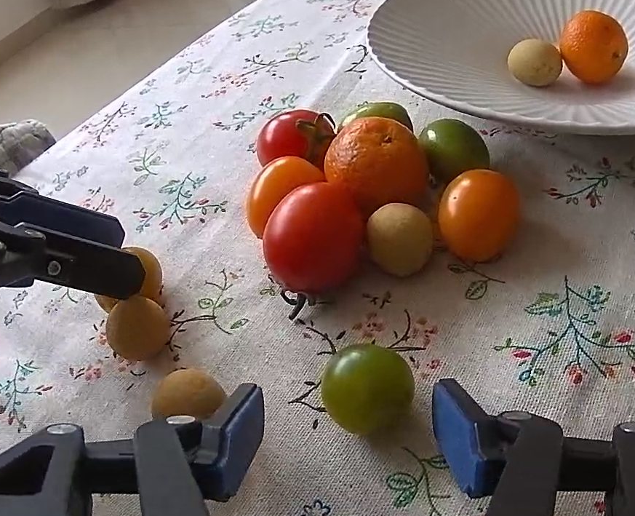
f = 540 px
the spot at x=256, y=365 camera distance	18.6 cm
camera-to-spot at x=518, y=421 distance	9.1 cm
depth to the spot at x=629, y=360	14.6 cm
the spot at x=196, y=323 farther than the spot at x=408, y=336 by	2.9 cm
the spot at x=377, y=279 distance to camera	19.7 cm
the spot at x=553, y=164 camera distance	21.0 cm
